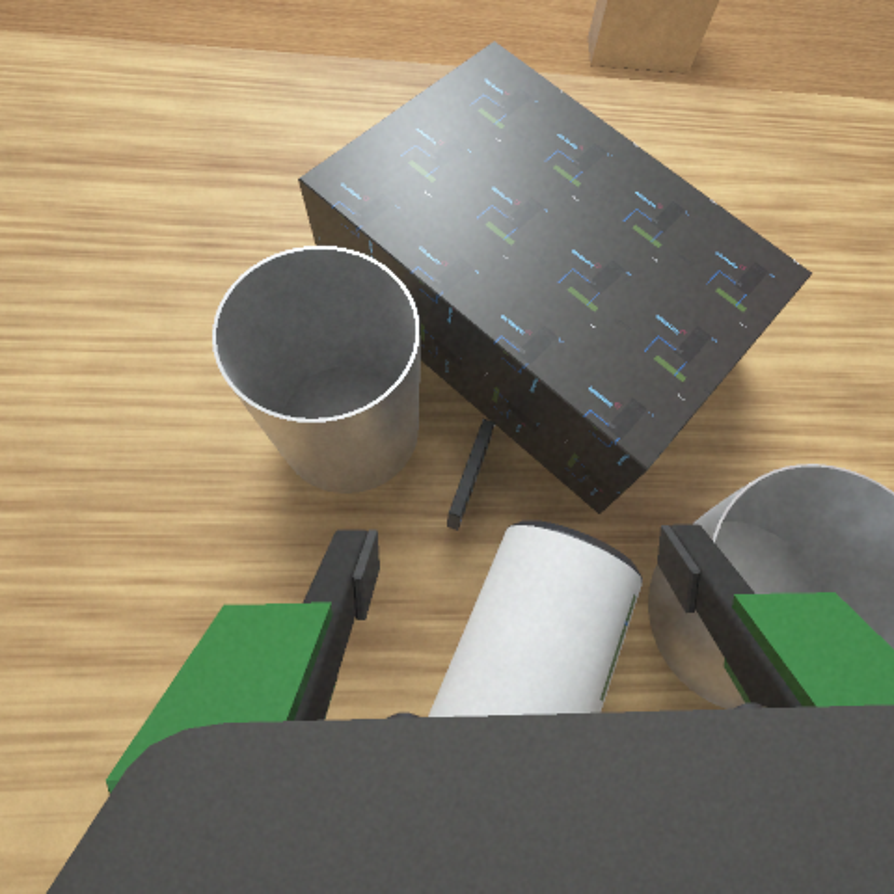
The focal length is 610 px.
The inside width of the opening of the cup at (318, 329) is 8.4 cm.
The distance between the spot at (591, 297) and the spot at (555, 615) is 16.0 cm.
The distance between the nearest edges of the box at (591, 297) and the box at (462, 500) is 1.1 cm.
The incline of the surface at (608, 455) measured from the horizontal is 90 degrees.
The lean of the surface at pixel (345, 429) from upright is 1 degree.
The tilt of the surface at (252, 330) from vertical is 1 degree.
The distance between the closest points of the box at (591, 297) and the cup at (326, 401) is 1.9 cm.
